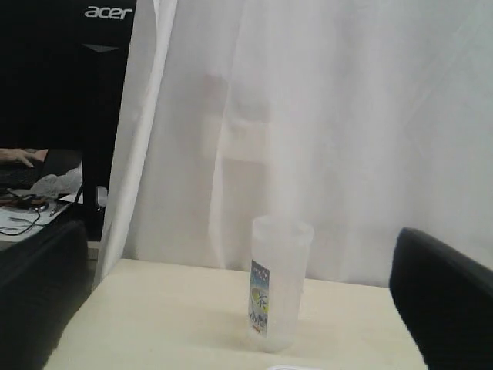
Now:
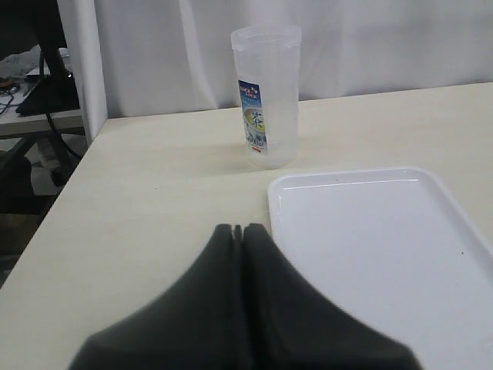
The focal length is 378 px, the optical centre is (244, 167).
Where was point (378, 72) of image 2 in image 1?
[378, 266]
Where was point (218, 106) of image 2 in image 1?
[225, 267]
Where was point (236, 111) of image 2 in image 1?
[242, 276]
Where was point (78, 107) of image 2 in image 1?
[98, 239]
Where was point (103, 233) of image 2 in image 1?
out of view
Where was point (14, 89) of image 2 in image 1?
[43, 207]
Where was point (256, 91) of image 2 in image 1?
[266, 275]
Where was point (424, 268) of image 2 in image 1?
out of view
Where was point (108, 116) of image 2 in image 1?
[122, 256]
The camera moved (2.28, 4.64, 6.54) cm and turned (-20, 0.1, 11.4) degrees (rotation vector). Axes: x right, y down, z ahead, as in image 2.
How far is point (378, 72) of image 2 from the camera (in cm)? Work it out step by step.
Match in image 1: (378, 266)
Lens distortion: small
With the camera's turn undone = (378, 266) rotated by (20, -0.1, -11.4) degrees = (379, 105)
Parallax in y = 105 - 72 = 33 px
Pixels from centre = 105 - 167 = -62 px
Depth = (focal length * move down - pixels from centre * move ahead) / parallax = (378 * 4.64 - (-62) * 6.54) / 33 = (1753.92 - (-405.48)) / 33 = 2159.4 / 33 = 65.4 cm
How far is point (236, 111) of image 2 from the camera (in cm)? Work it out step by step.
Match in image 1: (242, 276)
Lens distortion: small
With the camera's turn undone = (242, 276) rotated by (20, -0.1, -11.4) degrees = (249, 140)
Parallax in y = 140 - 111 = 29 px
Pixels from centre = 140 - 167 = -27 px
Depth = (focal length * move down - pixels from centre * move ahead) / parallax = (378 * 4.64 - (-27) * 6.54) / 29 = (1753.92 - (-176.58)) / 29 = 1930.5 / 29 = 66.6 cm
